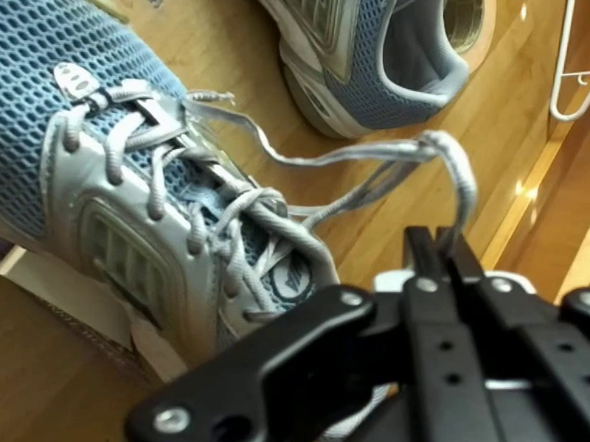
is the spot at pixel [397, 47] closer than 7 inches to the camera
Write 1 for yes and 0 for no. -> 0
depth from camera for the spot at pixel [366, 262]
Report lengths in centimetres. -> 46
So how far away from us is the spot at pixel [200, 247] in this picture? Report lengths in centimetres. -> 18
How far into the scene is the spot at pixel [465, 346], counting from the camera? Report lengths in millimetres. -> 95
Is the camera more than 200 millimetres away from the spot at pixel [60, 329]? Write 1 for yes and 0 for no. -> 1
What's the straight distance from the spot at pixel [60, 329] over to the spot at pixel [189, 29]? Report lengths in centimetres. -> 19
